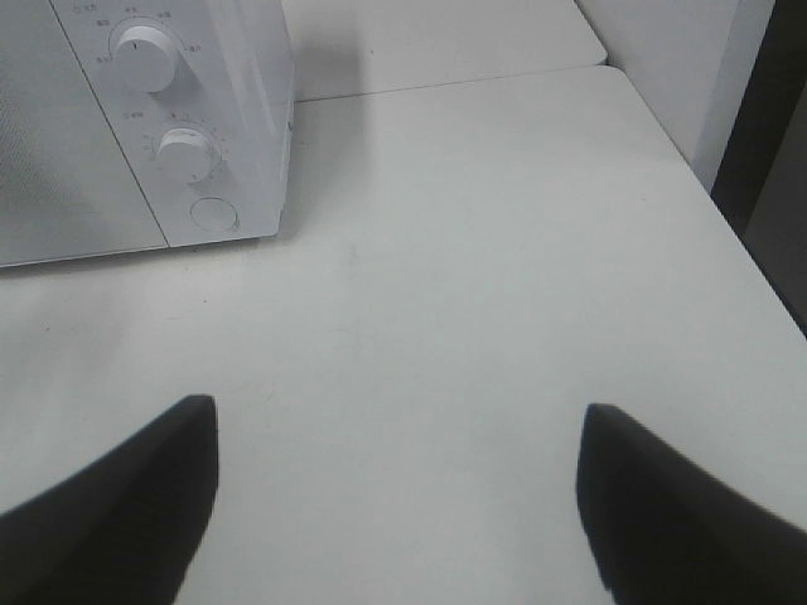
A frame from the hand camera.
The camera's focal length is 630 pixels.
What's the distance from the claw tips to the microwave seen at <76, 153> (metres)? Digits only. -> 0.422
